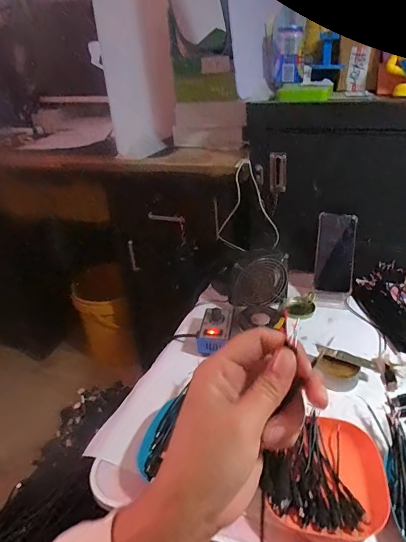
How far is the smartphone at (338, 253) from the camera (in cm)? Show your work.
Opposite edges: (338, 214), (331, 294)
True span parallel to the image plane ≈ 16.8 cm
Span in the image = √((338 − 331)² + (294 − 214)²) = 80 px
Focal length ≈ 370 px
Depth = focal length × true span ÷ span in the image = 370 × 16.8 ÷ 80 = 77.7 cm
